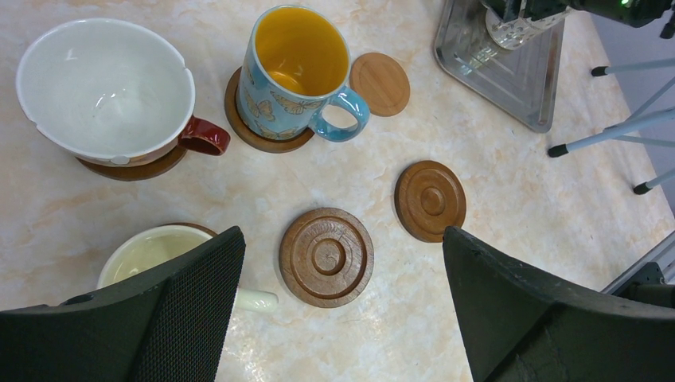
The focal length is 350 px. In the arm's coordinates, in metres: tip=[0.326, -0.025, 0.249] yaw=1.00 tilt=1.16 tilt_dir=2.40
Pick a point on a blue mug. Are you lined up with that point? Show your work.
Blue mug: pixel (294, 77)
Where the gripper would land if lowered straight down: (260, 262)
Offset right in the image ≈ 0.020 m
Offset up in the image ≈ 0.203 m
Image right, in the arm's axes = (cos(yaw), sin(yaw)) = (cos(1.00), sin(1.00)) = (0.540, 0.841)
Image up, in the arm's axes = (-sin(yaw), cos(yaw)) = (-0.841, 0.540)
Move = offset right · image right + offset up · image up = 0.020 · (0.540, 0.841) + 0.203 · (-0.841, 0.540) = (-0.160, 0.126) m
Target = tip + move = (0.326, -0.025) + (-0.160, 0.126) = (0.166, 0.101) m
Length of the move = √((-0.160)² + 0.126²) = 0.204 m
Lined up (within 0.02 m)? 0.204 ≥ 0.02, so no
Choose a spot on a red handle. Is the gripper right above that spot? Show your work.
Red handle: pixel (204, 138)
Where the gripper would land if lowered straight down: (260, 262)
Offset right in the image ≈ -0.064 m
Offset up in the image ≈ 0.094 m
Image right, in the arm's axes = (cos(yaw), sin(yaw)) = (cos(1.00), sin(1.00)) = (0.540, 0.841)
Image up, in the arm's axes = (-sin(yaw), cos(yaw)) = (-0.841, 0.540)
Move = offset right · image right + offset up · image up = -0.064 · (0.540, 0.841) + 0.094 · (-0.841, 0.540) = (-0.114, -0.003) m
Target = tip + move = (0.326, -0.025) + (-0.114, -0.003) = (0.212, -0.028) m
Length of the move = √((-0.114)² + (-0.003)²) = 0.114 m
Lined up (within 0.02 m)? 0.114 ≥ 0.02, so no
